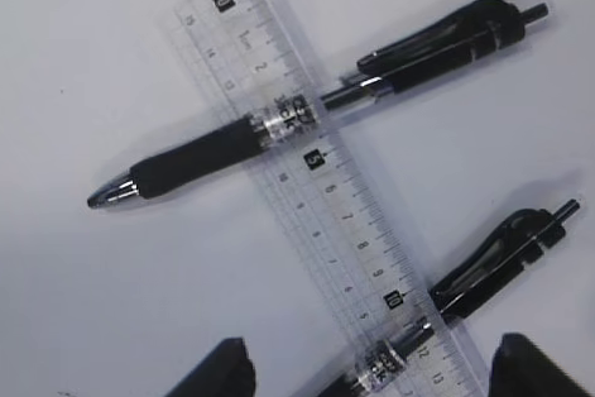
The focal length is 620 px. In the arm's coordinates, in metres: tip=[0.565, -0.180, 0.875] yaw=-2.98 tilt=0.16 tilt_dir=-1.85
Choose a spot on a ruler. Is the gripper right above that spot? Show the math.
Ruler: at (335, 215)
Where the gripper would land: (348, 243)
Error right in the picture ≈ -0.005 m
Error up in the picture ≈ 0.009 m
Picture right, in the arm's axes = (cos(yaw), sin(yaw)) = (cos(-2.98), sin(-2.98)) = (-0.987, -0.161)
Picture up, in the arm's axes = (-sin(yaw), cos(yaw)) = (0.161, -0.987)
Move = error right × picture right + error up × picture up = -0.005 × (-0.987, -0.161) + 0.009 × (0.161, -0.987) = (0.006, -0.008) m
Goal = tip + move = (0.565, -0.180) + (0.006, -0.008) = (0.571, -0.188) m
Distance to move = √(0.006² + (-0.008)²) = 0.010 m
Lined up (within 0.02 m)? 0.010 < 0.02, so yes
